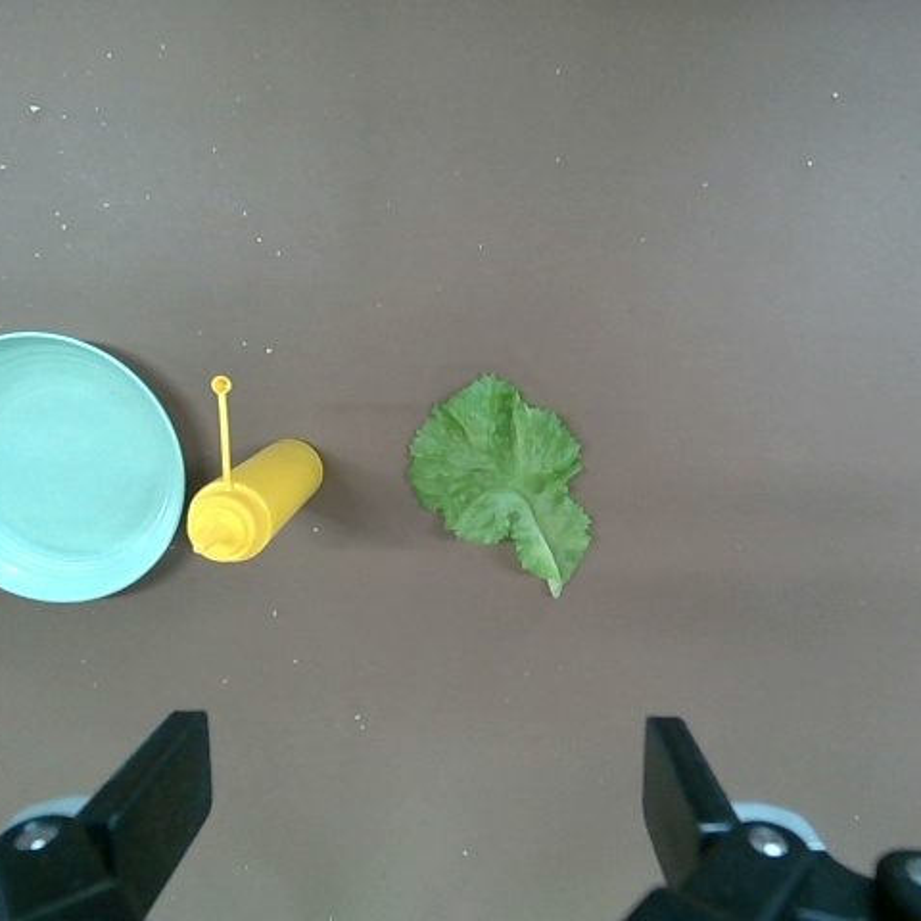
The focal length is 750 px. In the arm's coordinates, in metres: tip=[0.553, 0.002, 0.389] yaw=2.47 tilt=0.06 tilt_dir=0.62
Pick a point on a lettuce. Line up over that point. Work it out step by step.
Lettuce: at (501, 478)
Going straight down, the gripper lands at: (471, 455)
Gap right in the image ≈ 0.022 m
Gap up in the image ≈ -0.017 m
Image right, in the arm's axes = (cos(yaw), sin(yaw)) = (cos(2.47), sin(2.47)) = (-0.783, 0.622)
Image up, in the arm's axes = (-sin(yaw), cos(yaw)) = (-0.622, -0.783)
Move = gap right × image right + gap up × image up = 0.022 × (-0.783, 0.622) + (-0.017) × (-0.622, -0.783) = (-0.007, 0.027) m
New position = tip + move = (0.553, 0.002) + (-0.007, 0.027) = (0.546, 0.029) m
Distance to move = √((-0.007)² + 0.027²) = 0.028 m
Lined up to begin with (within 0.02 m)? 0.028 ≥ 0.02, so no
